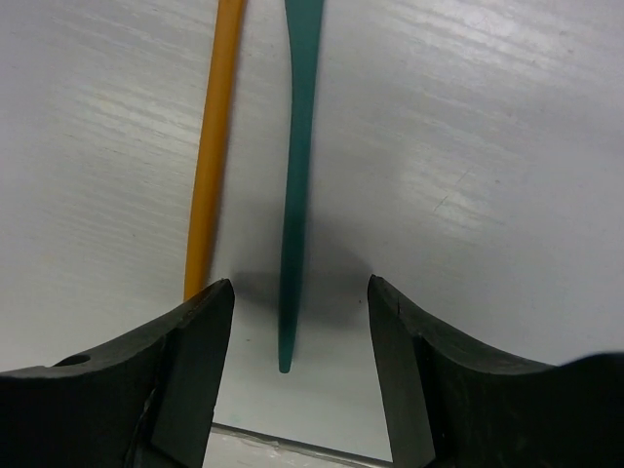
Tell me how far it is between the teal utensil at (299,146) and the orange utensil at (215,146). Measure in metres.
The distance is about 0.028 m.

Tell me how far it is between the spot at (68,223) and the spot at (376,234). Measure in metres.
The distance is about 0.116 m.

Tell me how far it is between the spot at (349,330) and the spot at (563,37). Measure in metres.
The distance is about 0.127 m.

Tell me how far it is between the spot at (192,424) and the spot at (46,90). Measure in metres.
The distance is about 0.113 m.

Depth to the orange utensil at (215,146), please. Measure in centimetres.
About 12.9 cm.

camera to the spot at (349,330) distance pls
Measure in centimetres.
About 16.5 cm from the camera.

